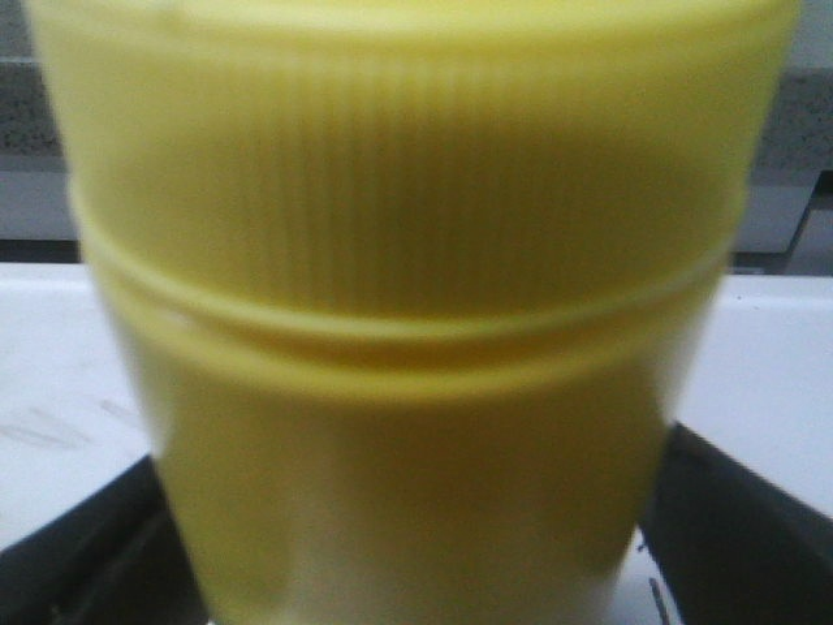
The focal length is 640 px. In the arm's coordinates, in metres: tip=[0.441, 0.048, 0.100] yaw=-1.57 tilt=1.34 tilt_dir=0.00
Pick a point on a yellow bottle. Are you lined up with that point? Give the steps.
Yellow bottle: at (406, 244)
Going straight down, the gripper lands at: (428, 473)
Offset right in the image ≈ -0.003 m
Offset up in the image ≈ 0.014 m
Image right, in the arm's axes = (cos(yaw), sin(yaw)) = (cos(-1.57), sin(-1.57)) = (0.001, -1.000)
Image up, in the arm's axes = (-sin(yaw), cos(yaw)) = (1.000, 0.001)
Move = offset right × image right + offset up × image up = -0.003 × (0.001, -1.000) + 0.014 × (1.000, 0.001) = (0.014, 0.003) m
Goal = tip + move = (0.441, 0.048) + (0.014, 0.003) = (0.455, 0.051) m
Distance to move = √(0.014² + 0.003²) = 0.014 m
Lined up (within 0.02 m)? 0.014 < 0.02, so yes
